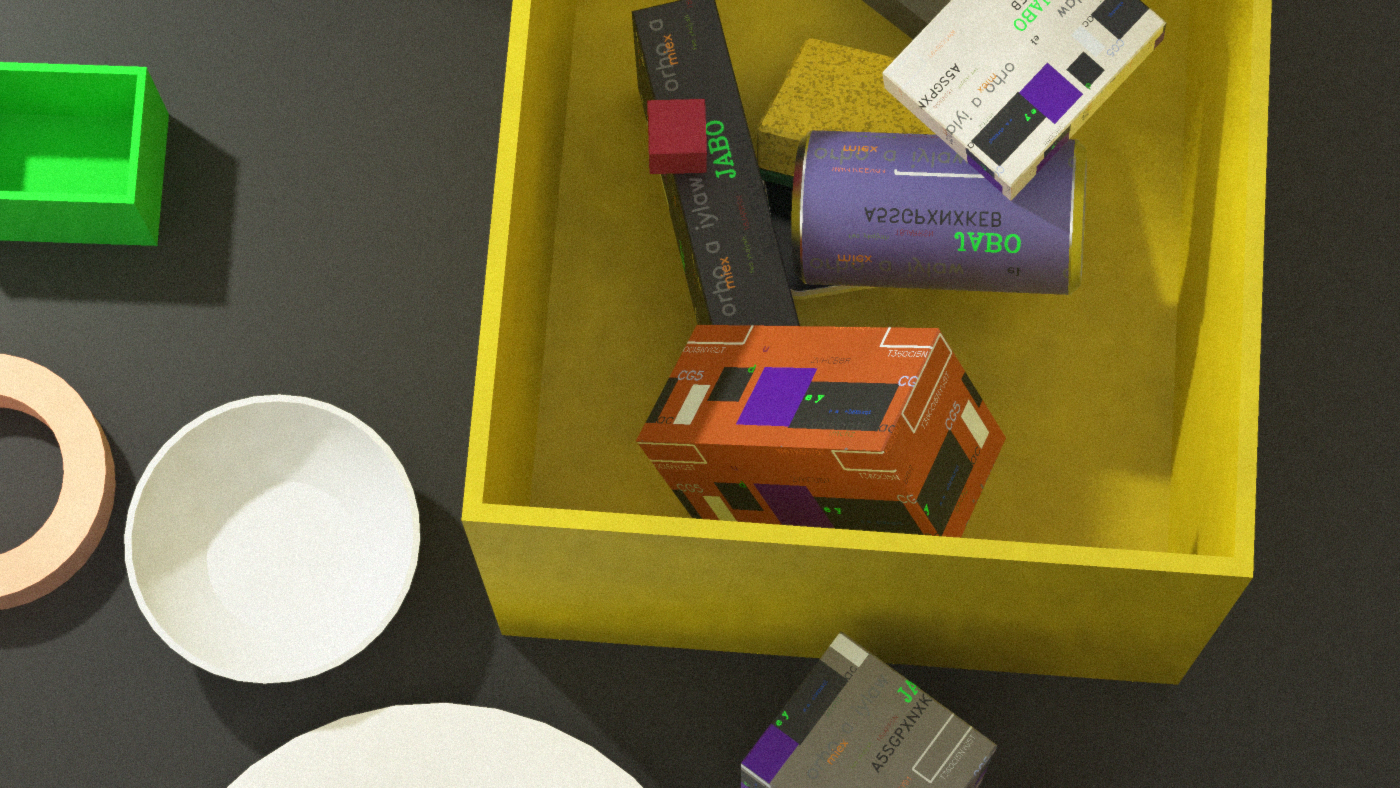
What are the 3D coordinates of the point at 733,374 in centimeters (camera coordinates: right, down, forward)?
(1.4, -0.8, 133.8)

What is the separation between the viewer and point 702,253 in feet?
4.60

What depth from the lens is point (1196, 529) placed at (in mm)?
1362

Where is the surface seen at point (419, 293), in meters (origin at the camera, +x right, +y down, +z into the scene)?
(-0.128, -0.046, 1.501)

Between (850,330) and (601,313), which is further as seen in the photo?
(601,313)

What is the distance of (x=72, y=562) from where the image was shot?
1.45 meters

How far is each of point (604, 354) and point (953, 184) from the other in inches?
7.96

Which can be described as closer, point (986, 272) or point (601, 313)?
point (986, 272)

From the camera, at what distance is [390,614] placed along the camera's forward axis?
1418 millimetres

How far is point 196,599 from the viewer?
1453 mm

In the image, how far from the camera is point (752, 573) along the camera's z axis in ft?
4.25

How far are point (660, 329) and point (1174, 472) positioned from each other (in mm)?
240

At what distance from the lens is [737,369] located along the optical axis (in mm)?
1339

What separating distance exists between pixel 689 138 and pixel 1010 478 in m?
0.22

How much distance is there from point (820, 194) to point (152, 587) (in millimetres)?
340

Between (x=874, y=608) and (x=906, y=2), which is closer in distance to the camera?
(x=874, y=608)

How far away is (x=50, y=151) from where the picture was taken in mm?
1519
